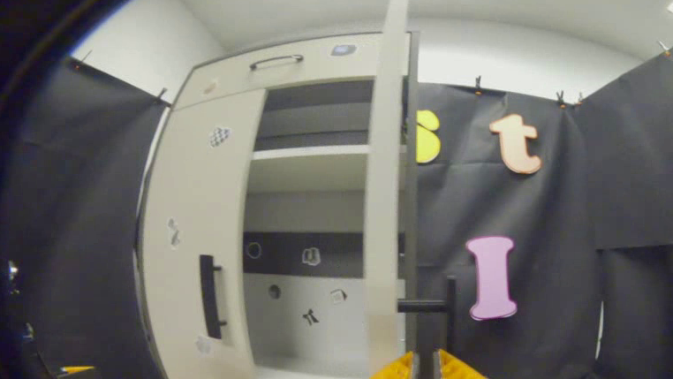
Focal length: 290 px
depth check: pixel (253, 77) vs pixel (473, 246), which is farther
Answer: The more distant is pixel (473, 246).
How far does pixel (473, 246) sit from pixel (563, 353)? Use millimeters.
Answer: Around 601 mm.
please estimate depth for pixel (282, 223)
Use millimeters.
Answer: 717 mm from the camera.
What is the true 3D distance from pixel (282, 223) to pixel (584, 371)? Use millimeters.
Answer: Estimated: 1236 mm.
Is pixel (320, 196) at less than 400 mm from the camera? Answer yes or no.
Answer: no
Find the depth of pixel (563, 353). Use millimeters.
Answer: About 587 mm from the camera.
